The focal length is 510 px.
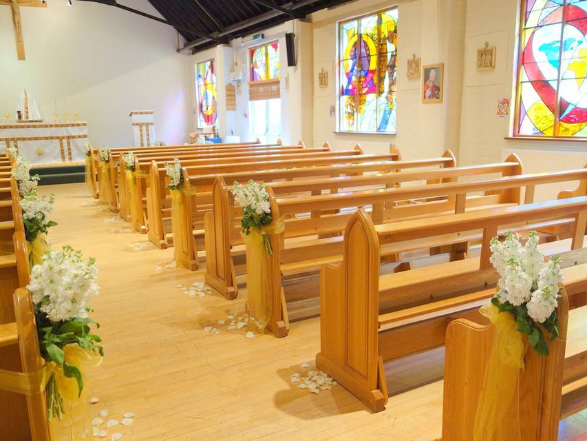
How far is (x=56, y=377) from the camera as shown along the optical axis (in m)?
1.60

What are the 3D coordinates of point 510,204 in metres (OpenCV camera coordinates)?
(2.04, -0.15, 4.81)

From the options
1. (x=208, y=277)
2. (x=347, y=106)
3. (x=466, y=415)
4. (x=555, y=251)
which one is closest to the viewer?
(x=466, y=415)

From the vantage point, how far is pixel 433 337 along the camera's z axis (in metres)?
2.63

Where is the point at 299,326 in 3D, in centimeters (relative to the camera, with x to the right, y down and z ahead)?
(4, 72, 341)

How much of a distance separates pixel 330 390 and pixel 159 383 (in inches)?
36.5

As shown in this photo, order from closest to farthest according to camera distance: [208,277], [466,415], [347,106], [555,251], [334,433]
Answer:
[466,415] < [334,433] < [555,251] < [208,277] < [347,106]

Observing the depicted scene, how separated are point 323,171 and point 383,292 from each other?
256cm

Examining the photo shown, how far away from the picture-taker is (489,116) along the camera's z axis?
732 cm

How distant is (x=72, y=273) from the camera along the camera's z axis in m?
1.54

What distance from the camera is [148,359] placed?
9.94 feet

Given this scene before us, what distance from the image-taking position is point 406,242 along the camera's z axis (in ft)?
11.1

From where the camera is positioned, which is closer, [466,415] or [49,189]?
[466,415]

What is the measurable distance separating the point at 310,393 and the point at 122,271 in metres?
2.86

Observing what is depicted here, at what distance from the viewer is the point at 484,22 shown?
23.6 feet

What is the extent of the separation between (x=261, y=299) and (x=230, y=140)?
11051 mm

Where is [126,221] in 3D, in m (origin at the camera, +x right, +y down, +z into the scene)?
(-2.38, 0.01, 7.18)

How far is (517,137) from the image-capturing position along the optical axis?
6944 mm

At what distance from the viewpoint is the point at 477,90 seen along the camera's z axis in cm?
746

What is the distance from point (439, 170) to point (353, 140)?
5772 millimetres

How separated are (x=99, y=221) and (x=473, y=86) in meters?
5.79

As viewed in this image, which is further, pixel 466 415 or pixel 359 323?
pixel 359 323

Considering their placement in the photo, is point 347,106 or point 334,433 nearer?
point 334,433
